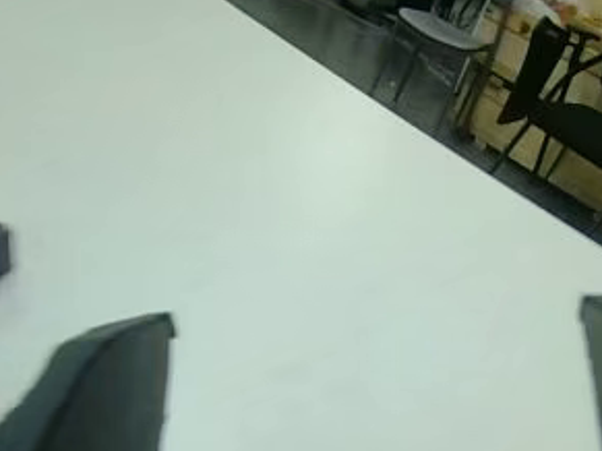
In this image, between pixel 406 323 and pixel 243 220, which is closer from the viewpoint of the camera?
pixel 406 323

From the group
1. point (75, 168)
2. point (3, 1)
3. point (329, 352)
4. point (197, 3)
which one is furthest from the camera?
point (197, 3)

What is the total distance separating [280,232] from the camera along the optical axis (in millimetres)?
439

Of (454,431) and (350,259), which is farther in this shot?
(350,259)

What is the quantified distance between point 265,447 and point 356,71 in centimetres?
299.8

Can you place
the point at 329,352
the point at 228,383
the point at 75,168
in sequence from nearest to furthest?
the point at 228,383 < the point at 329,352 < the point at 75,168

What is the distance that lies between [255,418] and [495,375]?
0.164 m

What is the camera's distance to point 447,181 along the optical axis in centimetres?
60.5

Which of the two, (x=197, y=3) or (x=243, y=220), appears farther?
(x=197, y=3)

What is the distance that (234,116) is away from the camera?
0.578 m

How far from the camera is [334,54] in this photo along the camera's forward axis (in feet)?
10.564

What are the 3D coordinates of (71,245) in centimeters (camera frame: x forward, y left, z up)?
(36.6, 12.9, -1.3)

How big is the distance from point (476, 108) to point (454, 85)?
14.4 centimetres

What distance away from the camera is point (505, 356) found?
15.29 inches

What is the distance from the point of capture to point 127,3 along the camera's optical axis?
0.739 m

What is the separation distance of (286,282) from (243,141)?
18.7 centimetres

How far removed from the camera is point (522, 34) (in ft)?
8.766

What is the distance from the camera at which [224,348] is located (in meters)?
0.327

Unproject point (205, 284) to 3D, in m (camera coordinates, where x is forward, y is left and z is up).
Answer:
(0.368, 0.056, -0.035)

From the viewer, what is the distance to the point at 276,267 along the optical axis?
0.403 meters

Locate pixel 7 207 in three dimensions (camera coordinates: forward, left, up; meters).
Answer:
(0.380, 0.167, 0.008)

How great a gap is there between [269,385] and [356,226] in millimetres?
194

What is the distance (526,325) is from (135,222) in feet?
0.905
